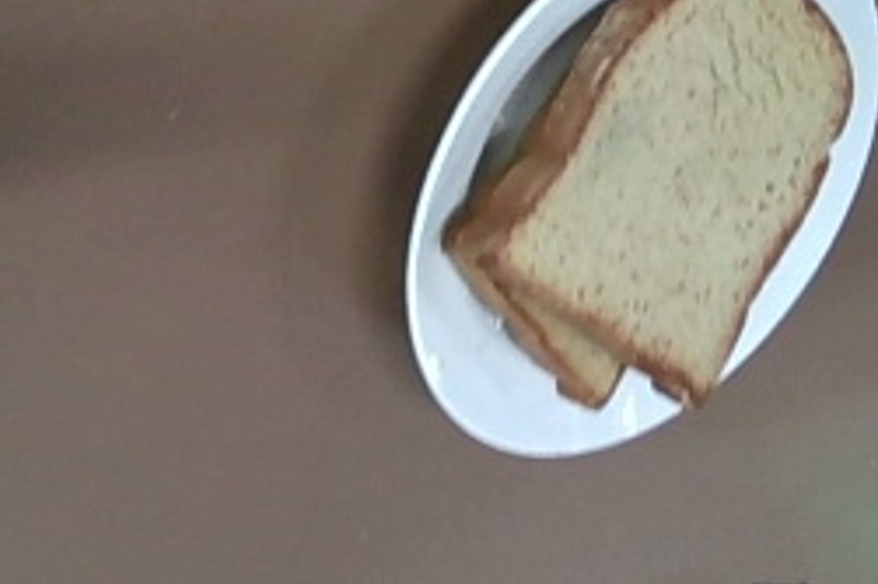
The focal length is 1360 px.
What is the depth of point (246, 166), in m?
0.419
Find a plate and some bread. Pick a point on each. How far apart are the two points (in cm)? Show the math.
Plate: pixel (501, 400), depth ≈ 50.2 cm
Bread: pixel (662, 176), depth ≈ 45.0 cm
Difference across the image ≈ 10.0 cm
Depth difference = 50.2 - 45.0 = 5.2 cm
Total distance = sqrt(difference across the image^2 + depth difference^2) = sqrt(10.0^2 + 5.2^2) = 11.3 cm
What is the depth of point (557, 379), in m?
0.508
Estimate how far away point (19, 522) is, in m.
0.422
